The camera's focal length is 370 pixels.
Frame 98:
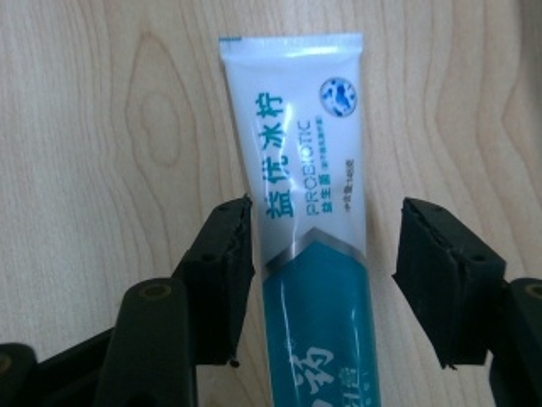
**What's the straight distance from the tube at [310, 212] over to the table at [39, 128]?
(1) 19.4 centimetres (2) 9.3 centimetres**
2

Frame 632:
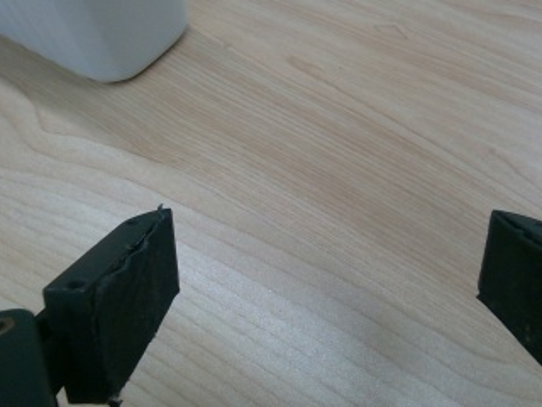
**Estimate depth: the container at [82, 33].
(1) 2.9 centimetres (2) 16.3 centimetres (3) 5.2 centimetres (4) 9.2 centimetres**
2

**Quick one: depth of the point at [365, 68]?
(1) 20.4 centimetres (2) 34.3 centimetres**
1

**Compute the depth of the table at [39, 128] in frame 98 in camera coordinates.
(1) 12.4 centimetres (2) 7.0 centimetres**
1

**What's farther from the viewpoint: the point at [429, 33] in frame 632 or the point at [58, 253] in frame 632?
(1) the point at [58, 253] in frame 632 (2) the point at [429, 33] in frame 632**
2

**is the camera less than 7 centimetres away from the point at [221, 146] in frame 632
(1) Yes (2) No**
2

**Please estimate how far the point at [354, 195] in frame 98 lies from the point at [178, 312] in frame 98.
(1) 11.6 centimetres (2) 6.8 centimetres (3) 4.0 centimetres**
2

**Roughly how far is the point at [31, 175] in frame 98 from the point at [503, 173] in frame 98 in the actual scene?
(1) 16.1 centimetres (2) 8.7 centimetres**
1

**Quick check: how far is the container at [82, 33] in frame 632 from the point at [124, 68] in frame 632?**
2.5 centimetres

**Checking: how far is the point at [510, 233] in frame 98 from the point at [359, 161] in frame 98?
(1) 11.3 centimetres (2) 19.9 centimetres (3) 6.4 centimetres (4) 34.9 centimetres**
3

